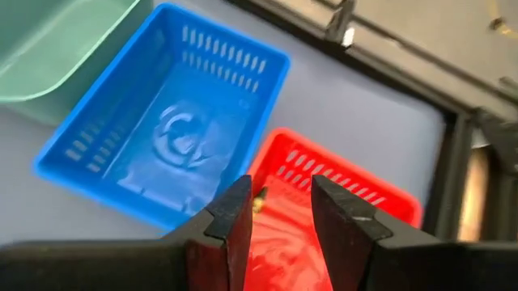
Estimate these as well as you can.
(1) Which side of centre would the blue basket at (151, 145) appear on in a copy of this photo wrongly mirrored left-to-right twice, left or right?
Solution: left
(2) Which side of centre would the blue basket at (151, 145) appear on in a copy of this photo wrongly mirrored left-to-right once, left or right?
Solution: right
